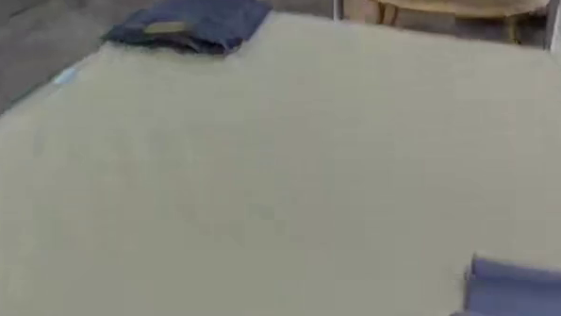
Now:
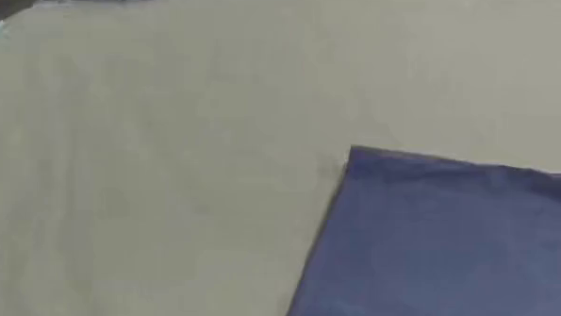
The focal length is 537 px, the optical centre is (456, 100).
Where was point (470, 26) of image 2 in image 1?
[539, 108]
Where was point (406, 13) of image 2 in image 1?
[478, 89]
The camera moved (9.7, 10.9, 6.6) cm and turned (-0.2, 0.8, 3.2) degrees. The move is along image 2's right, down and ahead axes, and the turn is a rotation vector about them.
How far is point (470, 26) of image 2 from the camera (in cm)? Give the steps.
Match in image 1: (539, 108)
Lens distortion: small
With the camera's turn undone = (539, 108) rotated by (0.2, -0.8, -3.2) degrees = (532, 102)
Parallax in y = 102 - 26 = 76 px
Pixels from centre = 102 - 100 = 2 px
Depth = (focal length * move down - pixels from centre * move ahead) / parallax = (537 * 10.9 - 2 * 6.6) / 76 = (5853.3 - 13.2) / 76 = 5840.1 / 76 = 76.8 cm
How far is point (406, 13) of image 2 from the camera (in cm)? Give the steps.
Match in image 1: (478, 89)
Lens distortion: small
With the camera's turn undone = (478, 89) rotated by (0.2, -0.8, -3.2) degrees = (470, 86)
Parallax in y = 86 - 13 = 73 px
Pixels from centre = 86 - 100 = -14 px
Depth = (focal length * move down - pixels from centre * move ahead) / parallax = (537 * 10.9 - (-14) * 6.6) / 73 = (5853.3 - (-92.4)) / 73 = 5945.7 / 73 = 81.4 cm
